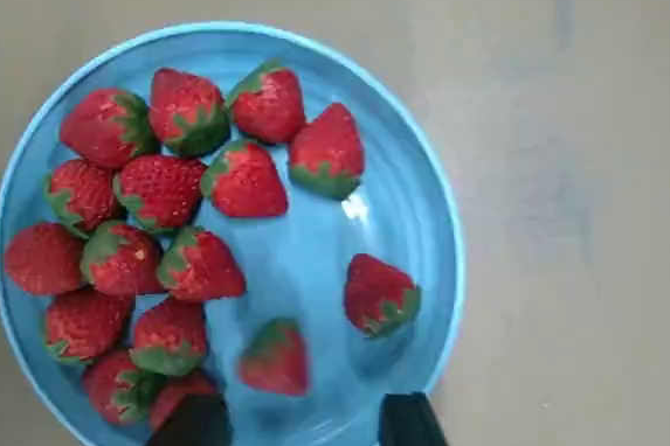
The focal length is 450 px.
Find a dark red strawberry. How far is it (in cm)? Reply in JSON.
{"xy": [106, 129], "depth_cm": 17.5}
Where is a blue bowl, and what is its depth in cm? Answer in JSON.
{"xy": [294, 444], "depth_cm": 20.6}
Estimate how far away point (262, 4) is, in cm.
19.5
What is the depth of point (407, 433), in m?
0.114
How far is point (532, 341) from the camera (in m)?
0.207
